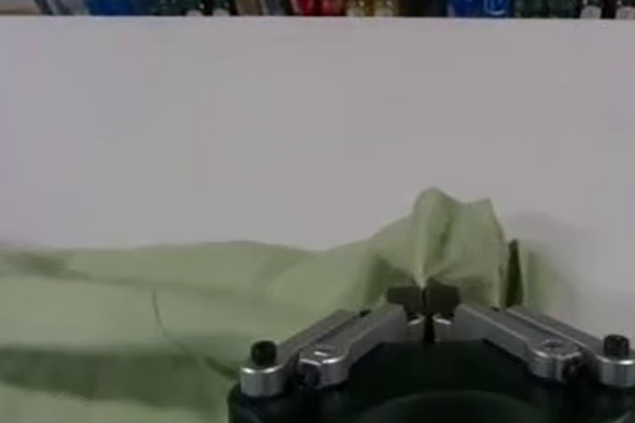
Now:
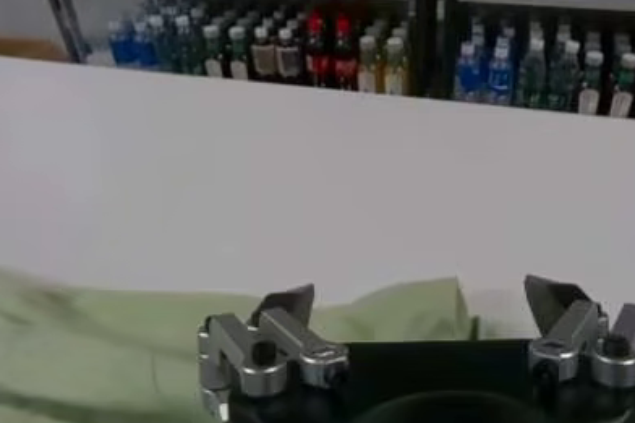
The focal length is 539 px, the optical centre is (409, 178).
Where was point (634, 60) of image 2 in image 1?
out of view
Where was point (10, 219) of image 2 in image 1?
out of view
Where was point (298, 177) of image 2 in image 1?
[275, 110]
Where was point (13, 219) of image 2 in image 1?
out of view
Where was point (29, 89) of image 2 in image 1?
out of view
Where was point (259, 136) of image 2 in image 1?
[232, 72]
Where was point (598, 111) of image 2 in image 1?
hidden
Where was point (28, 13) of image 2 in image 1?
out of view
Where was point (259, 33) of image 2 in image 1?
out of view
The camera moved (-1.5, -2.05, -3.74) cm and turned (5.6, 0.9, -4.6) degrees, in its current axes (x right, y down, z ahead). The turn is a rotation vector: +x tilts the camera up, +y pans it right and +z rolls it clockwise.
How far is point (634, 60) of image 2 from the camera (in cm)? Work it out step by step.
Match in image 1: out of view, so can't triangulate
Depth ≈ 123.5 cm
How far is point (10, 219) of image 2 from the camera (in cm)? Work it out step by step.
Match in image 1: out of view, so can't triangulate
Depth ≈ 43.3 cm
